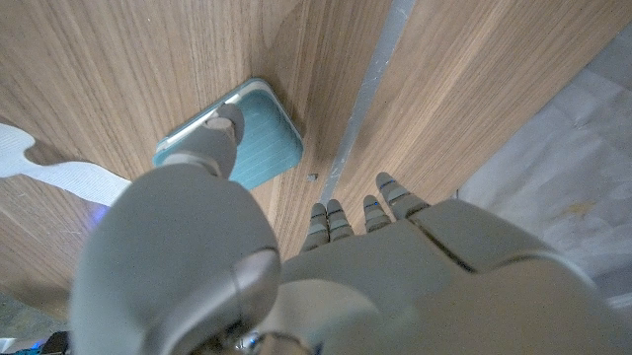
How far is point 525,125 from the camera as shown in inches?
12.40

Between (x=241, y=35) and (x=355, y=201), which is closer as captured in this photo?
(x=241, y=35)

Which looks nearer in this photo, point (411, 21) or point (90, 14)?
point (90, 14)

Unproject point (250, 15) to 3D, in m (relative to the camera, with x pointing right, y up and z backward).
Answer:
(-0.044, 0.111, -0.158)

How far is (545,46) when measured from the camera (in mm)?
232

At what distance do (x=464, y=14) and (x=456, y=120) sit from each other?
122 mm

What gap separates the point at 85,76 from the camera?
0.163 metres

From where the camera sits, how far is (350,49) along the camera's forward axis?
0.190m

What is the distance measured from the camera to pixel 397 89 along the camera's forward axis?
0.751 feet

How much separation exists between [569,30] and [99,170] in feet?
1.614

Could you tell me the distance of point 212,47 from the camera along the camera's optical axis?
16.7cm

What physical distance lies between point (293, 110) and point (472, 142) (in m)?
0.272

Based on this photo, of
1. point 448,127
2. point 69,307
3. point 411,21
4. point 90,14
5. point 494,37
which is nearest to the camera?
point 90,14

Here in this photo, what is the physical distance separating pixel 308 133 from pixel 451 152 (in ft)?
0.742

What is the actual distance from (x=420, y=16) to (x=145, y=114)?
9.71 inches

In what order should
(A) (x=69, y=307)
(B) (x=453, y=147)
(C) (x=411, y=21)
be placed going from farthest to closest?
(A) (x=69, y=307) > (B) (x=453, y=147) > (C) (x=411, y=21)

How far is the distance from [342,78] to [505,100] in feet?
0.731

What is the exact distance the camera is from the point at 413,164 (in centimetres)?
32.6

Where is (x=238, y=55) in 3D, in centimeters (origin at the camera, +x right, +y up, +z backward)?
(-5.8, 9.3, -17.5)

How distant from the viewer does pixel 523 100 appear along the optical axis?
0.281 metres

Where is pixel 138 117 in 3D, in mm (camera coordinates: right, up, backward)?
(-151, 52, -192)

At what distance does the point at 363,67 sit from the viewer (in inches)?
8.06

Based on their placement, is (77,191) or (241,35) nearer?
(241,35)
